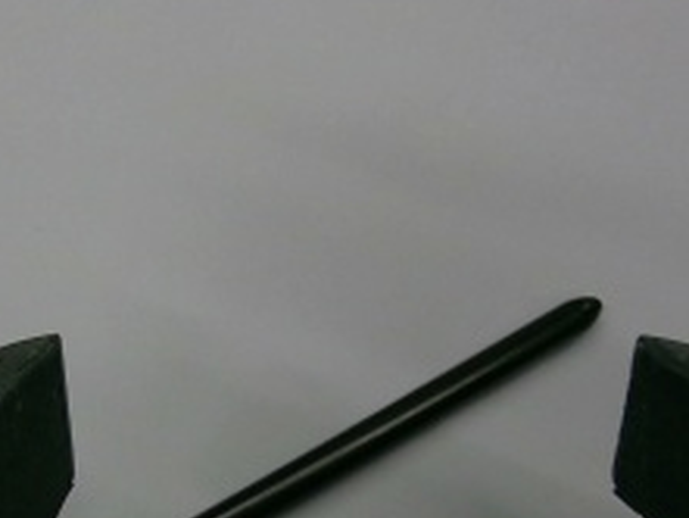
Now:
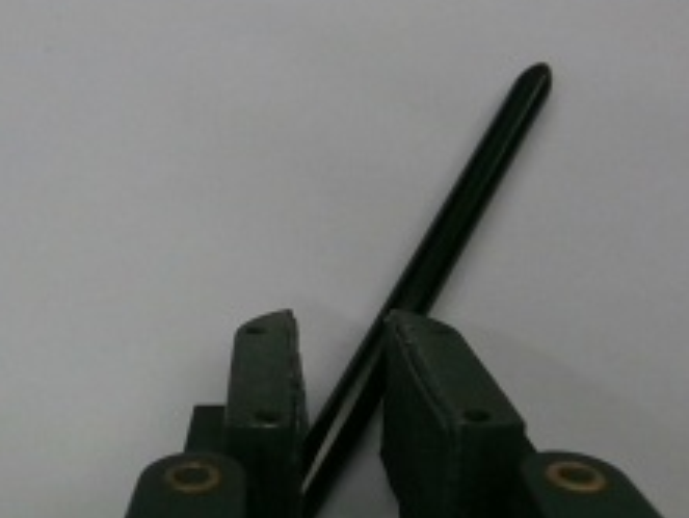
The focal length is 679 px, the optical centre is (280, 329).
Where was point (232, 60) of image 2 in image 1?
[194, 224]
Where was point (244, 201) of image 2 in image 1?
[213, 362]
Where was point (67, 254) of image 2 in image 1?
hidden
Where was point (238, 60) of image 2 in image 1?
[200, 224]
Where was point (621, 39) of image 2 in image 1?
[553, 177]
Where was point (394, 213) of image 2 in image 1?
[354, 364]
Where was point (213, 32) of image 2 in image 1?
[175, 198]
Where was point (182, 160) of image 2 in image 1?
[152, 326]
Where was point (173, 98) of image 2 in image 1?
[140, 264]
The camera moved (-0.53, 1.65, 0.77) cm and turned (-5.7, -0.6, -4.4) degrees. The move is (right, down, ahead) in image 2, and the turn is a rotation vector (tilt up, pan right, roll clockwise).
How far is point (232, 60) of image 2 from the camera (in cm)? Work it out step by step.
Match in image 1: (194, 224)
Lens distortion: small
Corrected for the turn = (194, 224) rotated by (5.7, 0.6, 4.4) degrees = (211, 148)
Disparity in y = 148 - 60 = 88 px
Pixels from centre = 148 - 329 = -181 px
Depth = (focal length · move down - pixels from centre · move ahead) / disparity = (679 · 1.65 - (-181) · 0.77) / 88 = (1120.35 - (-139.37)) / 88 = 1259.72 / 88 = 14.3 cm
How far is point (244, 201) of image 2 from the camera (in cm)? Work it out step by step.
Match in image 1: (213, 362)
Lens distortion: small
Corrected for the turn = (213, 362) rotated by (5.7, 0.6, 4.4) degrees = (220, 289)
Disparity in y = 289 - 201 = 88 px
Pixels from centre = 289 - 329 = -40 px
Depth = (focal length · move down - pixels from centre · move ahead) / disparity = (679 · 1.65 - (-40) · 0.77) / 88 = (1120.35 - (-30.8)) / 88 = 1151.15 / 88 = 13.1 cm
